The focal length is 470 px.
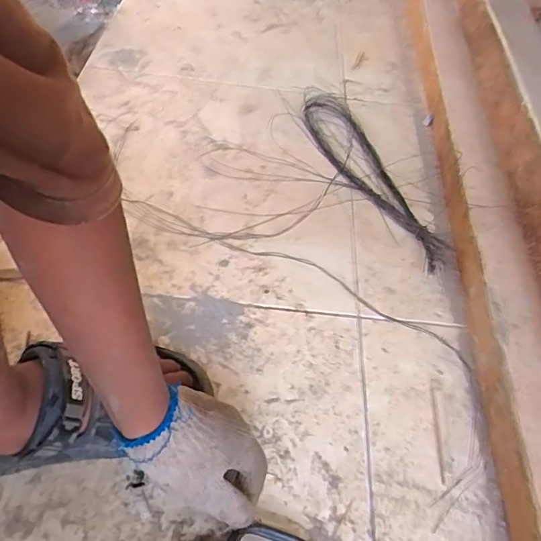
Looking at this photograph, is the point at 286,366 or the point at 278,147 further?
the point at 278,147

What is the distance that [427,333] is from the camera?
0.596 metres

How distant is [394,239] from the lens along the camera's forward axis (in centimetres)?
68.2

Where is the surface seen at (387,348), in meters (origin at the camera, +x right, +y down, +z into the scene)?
(0.143, 0.095, 0.579)

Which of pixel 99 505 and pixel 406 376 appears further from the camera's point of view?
pixel 406 376

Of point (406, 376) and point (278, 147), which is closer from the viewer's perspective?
point (406, 376)

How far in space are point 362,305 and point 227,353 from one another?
18.6 cm

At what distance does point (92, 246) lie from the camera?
0.284 meters

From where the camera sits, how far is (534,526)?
41.9cm

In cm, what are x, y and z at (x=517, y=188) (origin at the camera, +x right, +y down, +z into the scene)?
(32.9, -10.9, 63.3)

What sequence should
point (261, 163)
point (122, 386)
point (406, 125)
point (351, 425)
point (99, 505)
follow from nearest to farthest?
point (122, 386), point (99, 505), point (351, 425), point (261, 163), point (406, 125)

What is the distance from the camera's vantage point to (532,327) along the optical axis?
52.9 centimetres

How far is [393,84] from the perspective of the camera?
943mm

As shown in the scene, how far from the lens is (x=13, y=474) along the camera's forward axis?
45.3 centimetres

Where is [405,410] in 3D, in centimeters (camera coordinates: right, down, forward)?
(15.1, 15.7, 53.1)

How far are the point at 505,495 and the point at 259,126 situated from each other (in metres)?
0.635

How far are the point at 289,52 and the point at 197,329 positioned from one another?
711 millimetres

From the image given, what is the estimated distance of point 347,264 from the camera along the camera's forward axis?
65.2 cm

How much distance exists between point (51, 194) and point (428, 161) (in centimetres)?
66.2

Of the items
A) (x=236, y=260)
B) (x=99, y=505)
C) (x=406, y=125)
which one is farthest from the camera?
(x=406, y=125)

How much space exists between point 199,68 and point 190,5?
0.764 ft

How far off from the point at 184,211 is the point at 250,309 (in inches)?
7.39

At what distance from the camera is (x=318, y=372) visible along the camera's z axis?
552 mm
